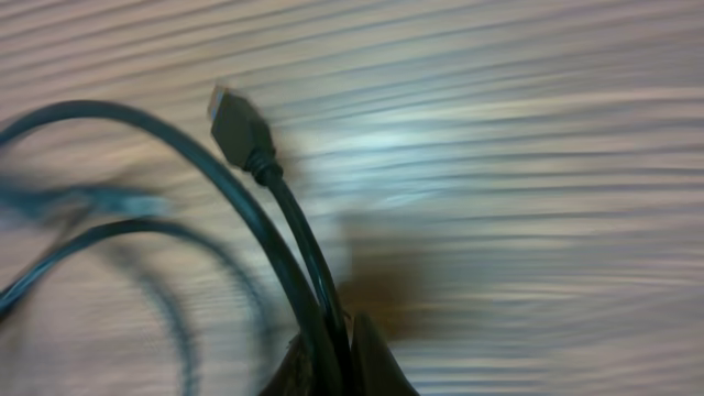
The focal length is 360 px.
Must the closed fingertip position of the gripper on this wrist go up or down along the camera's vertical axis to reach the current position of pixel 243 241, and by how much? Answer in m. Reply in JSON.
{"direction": "up", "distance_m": 0.018}

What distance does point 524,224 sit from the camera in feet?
0.419

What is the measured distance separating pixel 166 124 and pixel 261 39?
2.01 inches

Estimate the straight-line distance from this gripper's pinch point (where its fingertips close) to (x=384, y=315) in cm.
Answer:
3.6

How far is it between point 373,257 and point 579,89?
0.099 metres

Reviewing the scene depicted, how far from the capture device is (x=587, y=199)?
0.417ft

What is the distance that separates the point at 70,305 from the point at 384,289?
0.120m

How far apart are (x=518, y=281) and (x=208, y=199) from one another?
11.8 cm

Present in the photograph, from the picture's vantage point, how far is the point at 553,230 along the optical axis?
4.99 inches

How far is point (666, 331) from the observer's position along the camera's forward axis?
120 mm

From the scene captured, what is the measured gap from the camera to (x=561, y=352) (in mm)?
122

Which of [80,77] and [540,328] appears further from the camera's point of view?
[80,77]

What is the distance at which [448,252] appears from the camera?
12.8 cm

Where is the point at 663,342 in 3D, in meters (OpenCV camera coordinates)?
(0.107, 0.050, 0.120)

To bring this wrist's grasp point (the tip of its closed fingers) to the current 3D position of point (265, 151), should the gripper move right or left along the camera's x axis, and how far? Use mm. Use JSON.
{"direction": "left", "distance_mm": 28}

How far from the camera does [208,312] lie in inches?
5.18

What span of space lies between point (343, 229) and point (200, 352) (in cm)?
6.9

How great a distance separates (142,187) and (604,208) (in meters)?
0.173

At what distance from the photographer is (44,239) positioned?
139mm

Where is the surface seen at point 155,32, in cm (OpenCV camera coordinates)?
(-8.0, -6.8, 14.6)

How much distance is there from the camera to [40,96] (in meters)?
0.146

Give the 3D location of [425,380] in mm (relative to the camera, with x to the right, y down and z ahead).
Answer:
(27, 64, 124)

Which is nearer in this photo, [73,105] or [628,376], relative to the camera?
[628,376]

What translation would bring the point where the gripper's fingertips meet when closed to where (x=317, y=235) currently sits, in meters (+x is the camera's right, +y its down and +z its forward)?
(-0.012, -0.020, 0.037)
